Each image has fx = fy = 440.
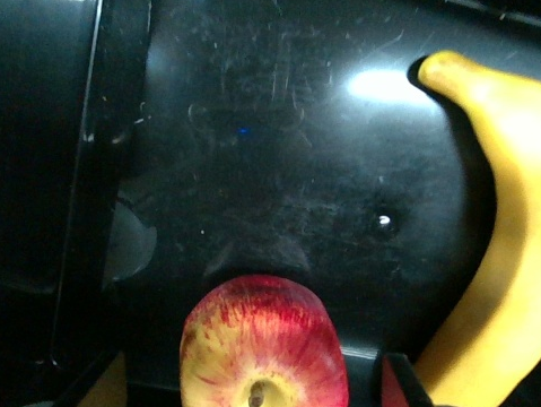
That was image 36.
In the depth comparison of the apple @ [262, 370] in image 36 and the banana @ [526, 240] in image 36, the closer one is the apple.
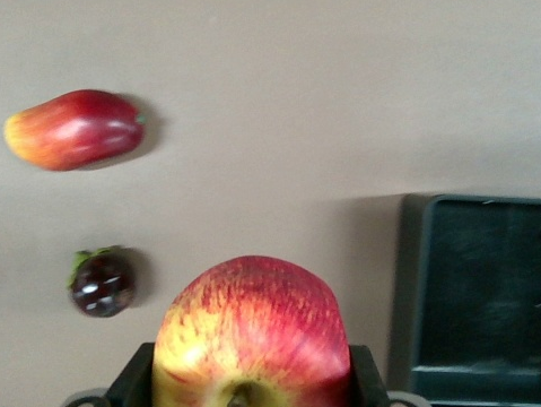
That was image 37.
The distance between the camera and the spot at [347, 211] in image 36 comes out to 214 millimeters.
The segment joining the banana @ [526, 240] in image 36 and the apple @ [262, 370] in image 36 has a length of 123 millimeters.
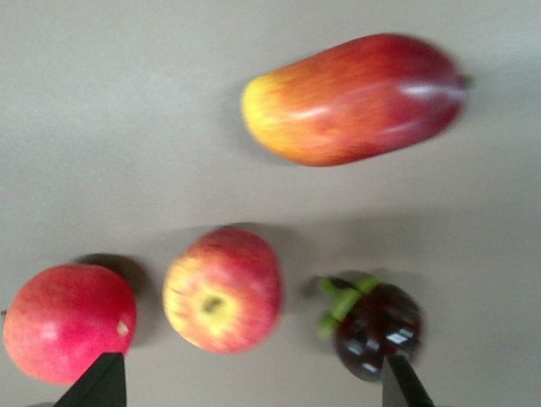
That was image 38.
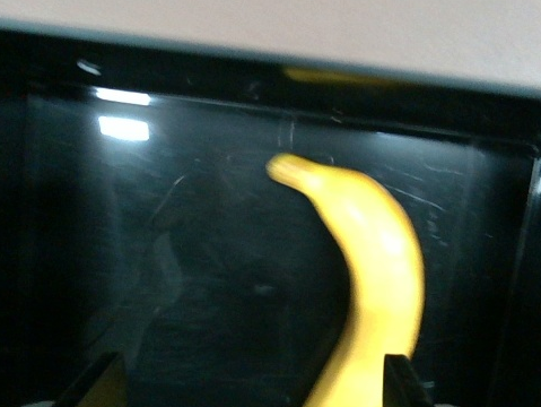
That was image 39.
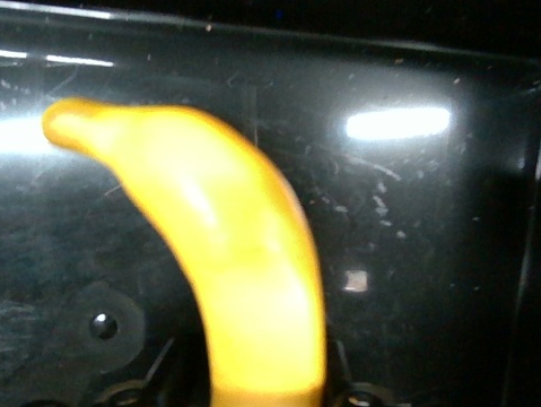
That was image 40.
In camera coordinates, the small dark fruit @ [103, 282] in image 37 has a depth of 395 millimeters.
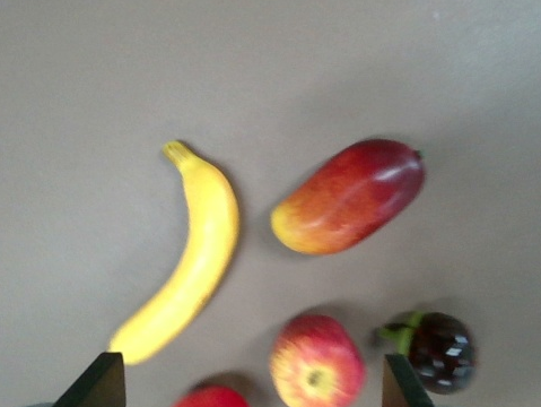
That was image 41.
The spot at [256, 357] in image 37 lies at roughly 132 millimeters from the camera.
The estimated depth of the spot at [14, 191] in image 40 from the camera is 154 millimeters.
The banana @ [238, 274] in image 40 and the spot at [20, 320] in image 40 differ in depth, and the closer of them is the banana @ [238, 274] in image 40.
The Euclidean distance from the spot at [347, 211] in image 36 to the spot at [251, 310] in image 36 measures 75 millimeters.
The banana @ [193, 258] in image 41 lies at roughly 344 millimeters from the camera.
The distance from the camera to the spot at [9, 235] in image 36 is 169 millimeters.
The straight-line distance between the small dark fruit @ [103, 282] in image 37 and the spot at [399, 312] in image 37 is 273 millimeters.
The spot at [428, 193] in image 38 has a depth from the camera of 284 millimeters.
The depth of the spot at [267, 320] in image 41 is 381 millimeters.
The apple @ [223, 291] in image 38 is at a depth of 245 millimeters.
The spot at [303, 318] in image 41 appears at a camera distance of 362 millimeters.
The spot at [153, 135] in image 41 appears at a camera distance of 371 millimeters.
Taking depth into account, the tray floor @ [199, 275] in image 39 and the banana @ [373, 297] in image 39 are 106 millimeters apart.
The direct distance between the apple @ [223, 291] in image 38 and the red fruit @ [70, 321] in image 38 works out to 94 millimeters.
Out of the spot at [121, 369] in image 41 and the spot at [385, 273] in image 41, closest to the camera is the spot at [121, 369] in image 41.
